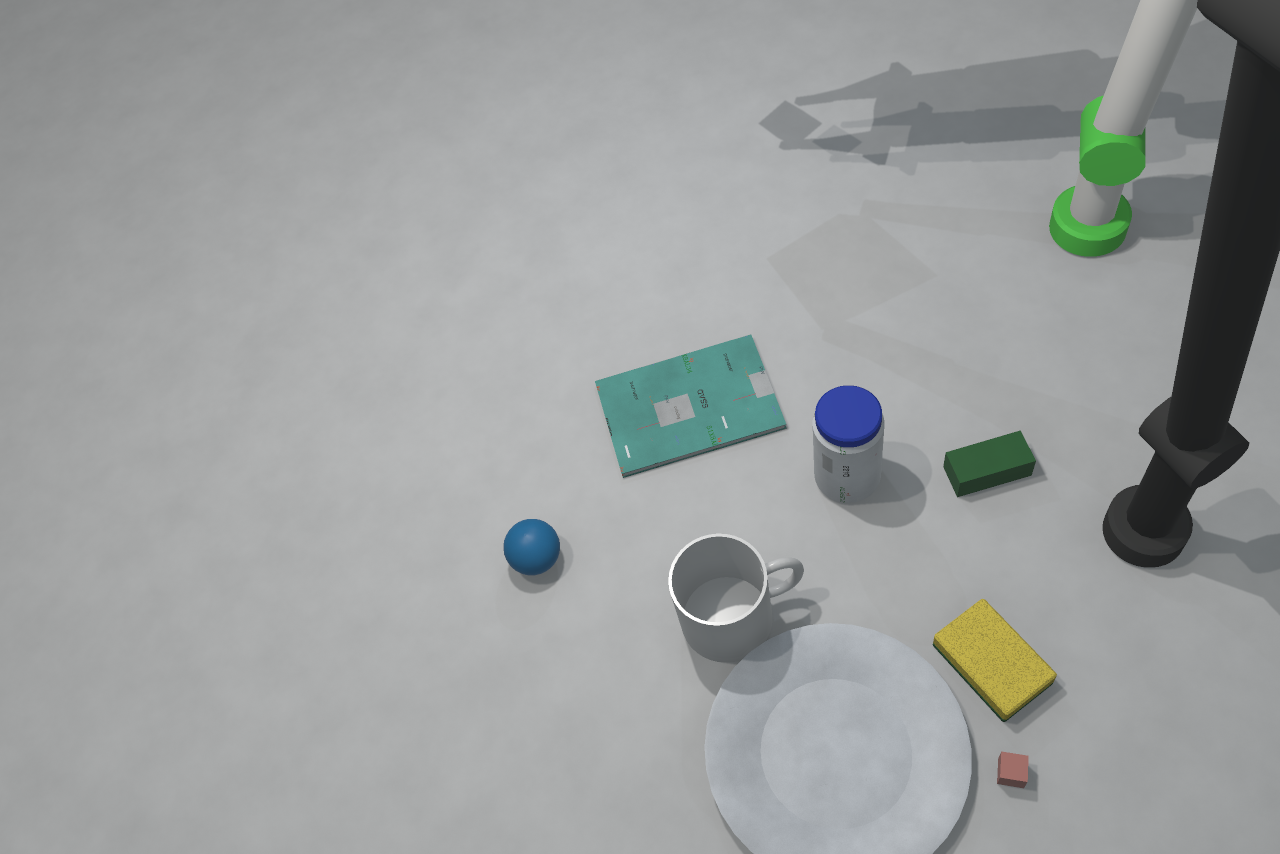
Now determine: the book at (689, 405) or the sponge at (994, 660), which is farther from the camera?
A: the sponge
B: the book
B

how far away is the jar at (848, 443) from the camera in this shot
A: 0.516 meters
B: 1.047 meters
B

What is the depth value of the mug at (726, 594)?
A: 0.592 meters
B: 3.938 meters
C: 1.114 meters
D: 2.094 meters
C

